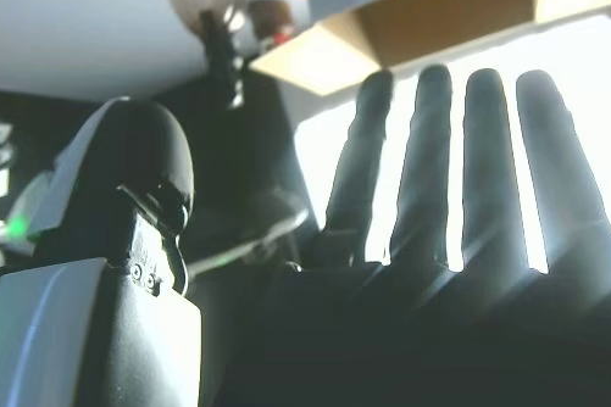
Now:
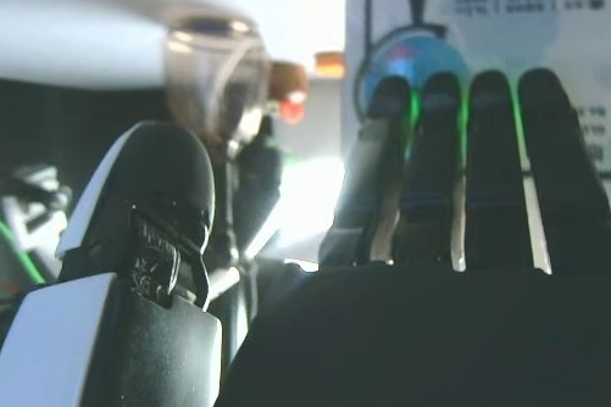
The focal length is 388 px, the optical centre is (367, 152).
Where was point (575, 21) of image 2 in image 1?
out of view
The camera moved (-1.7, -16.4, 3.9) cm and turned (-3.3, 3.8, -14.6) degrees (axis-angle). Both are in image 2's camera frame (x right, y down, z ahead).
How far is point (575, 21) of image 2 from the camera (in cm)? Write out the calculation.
In image 1: out of view, so can't triangulate
Depth by eye ≈ 17.0 cm
